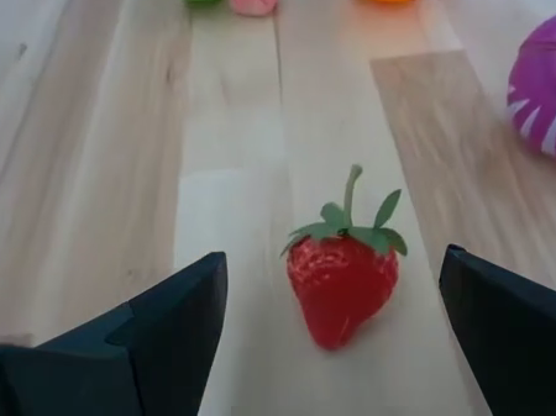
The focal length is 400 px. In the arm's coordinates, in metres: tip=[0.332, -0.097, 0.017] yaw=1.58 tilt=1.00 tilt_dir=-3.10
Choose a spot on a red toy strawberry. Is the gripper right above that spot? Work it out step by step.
Red toy strawberry: pixel (341, 257)
Where the gripper would land: (331, 268)
Offset right in the picture ≈ 0.003 m
Offset up in the picture ≈ 0.001 m
Picture right, in the arm's axes = (cos(yaw), sin(yaw)) = (cos(1.58), sin(1.58)) = (-0.009, 1.000)
Picture up, in the arm's axes = (-sin(yaw), cos(yaw)) = (-1.000, -0.009)
Move = offset right * picture right + offset up * picture up = 0.003 * (-0.009, 1.000) + 0.001 * (-1.000, -0.009) = (-0.001, 0.003) m
Goal = tip + move = (0.332, -0.097) + (-0.001, 0.003) = (0.331, -0.094) m
Distance to move = sqrt((-0.001)^2 + 0.003^2) = 0.003 m
Lined up (within 0.02 m)? 0.003 < 0.02, so yes
